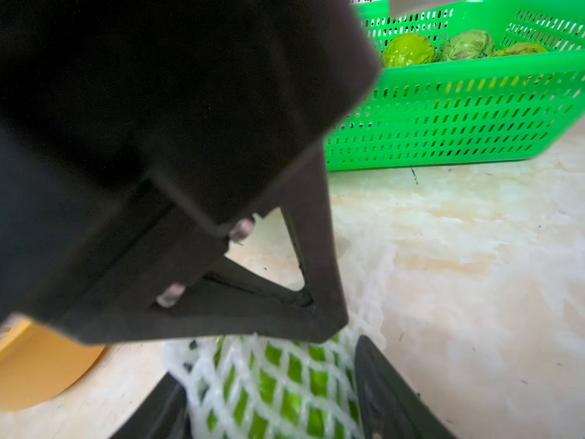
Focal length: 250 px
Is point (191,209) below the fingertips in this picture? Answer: No.
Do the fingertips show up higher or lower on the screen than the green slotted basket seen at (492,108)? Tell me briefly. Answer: In the image, the fingertips appear lower than the green slotted basket seen at (492,108).
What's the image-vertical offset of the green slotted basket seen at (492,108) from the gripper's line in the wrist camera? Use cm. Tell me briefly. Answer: Move 7.2 cm up.
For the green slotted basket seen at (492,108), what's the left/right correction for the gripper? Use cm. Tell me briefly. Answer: About 16.7 cm to the right.
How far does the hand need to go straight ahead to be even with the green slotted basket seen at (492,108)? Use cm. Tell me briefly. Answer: About 14.3 cm, forward only.
